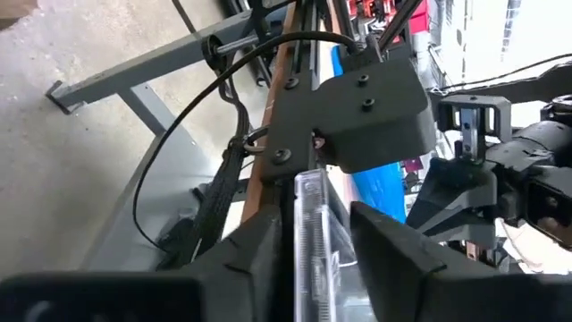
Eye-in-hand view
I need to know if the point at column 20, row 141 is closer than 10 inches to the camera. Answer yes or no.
no
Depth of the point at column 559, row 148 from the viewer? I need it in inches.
roughly 10.4 inches
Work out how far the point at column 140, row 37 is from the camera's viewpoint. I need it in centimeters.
roughly 94.8 centimeters
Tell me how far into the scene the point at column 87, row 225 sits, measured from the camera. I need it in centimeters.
roughly 67.2 centimeters
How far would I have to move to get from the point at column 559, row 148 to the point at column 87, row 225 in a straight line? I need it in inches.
roughly 33.2 inches
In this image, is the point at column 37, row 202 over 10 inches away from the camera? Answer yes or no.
yes
